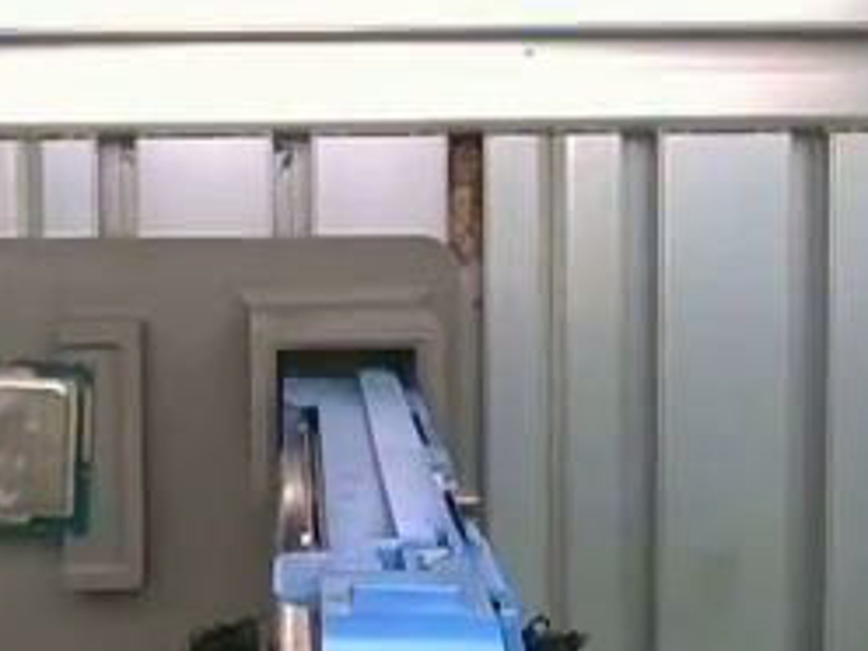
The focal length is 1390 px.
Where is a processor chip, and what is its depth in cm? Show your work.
Position in the image: (5, 425)
Endpoints: (2, 528), (7, 360)
Apparent size = √((7 − 2)² + (528 − 360)²) = 168 px
Physical size ≈ 3.6 cm
Distance = focal length × physical size / apparent size = 1390 × 3.6 / 168 = 29.8 cm
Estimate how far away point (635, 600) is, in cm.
32.1
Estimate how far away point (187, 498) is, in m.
0.307
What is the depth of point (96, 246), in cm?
30.8
